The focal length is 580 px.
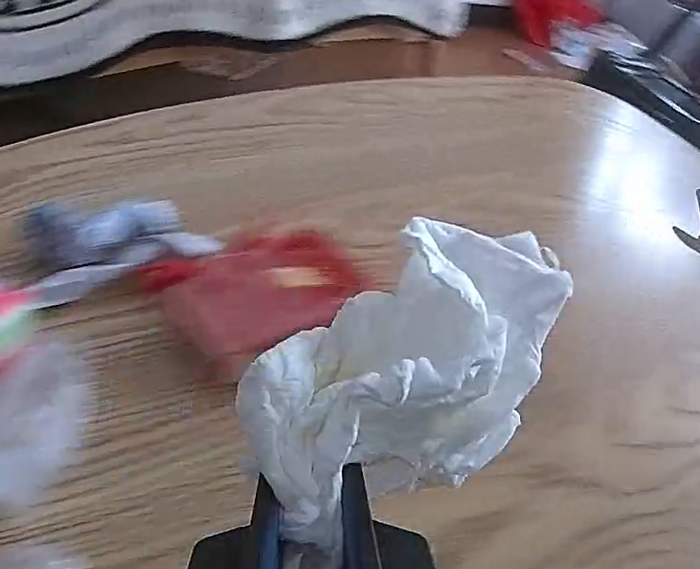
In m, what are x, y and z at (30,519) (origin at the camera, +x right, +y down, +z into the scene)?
(-0.127, 0.092, 0.194)

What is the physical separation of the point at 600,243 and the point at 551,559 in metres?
0.232

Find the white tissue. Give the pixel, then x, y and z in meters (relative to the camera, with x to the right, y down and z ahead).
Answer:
[415, 364], at (0.013, 0.015, 0.113)

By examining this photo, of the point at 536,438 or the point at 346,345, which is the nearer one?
the point at 346,345

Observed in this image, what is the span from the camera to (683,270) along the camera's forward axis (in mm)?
369

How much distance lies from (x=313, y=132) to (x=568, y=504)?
31.9 cm

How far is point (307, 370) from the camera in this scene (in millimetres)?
114

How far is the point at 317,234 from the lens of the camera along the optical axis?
0.298 meters

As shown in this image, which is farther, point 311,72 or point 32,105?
point 311,72

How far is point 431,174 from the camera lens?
1.338 ft

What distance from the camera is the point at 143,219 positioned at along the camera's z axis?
30.2cm

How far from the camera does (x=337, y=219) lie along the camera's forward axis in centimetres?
35.6

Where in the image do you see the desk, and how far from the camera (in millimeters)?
(633,184), 447 millimeters

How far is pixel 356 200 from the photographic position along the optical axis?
14.70 inches

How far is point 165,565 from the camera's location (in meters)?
0.191

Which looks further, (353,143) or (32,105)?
(32,105)

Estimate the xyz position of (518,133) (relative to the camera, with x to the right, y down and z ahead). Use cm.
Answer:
(14.6, -13.1, 48.0)

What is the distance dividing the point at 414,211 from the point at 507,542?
21.7cm

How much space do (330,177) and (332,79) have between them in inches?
52.38
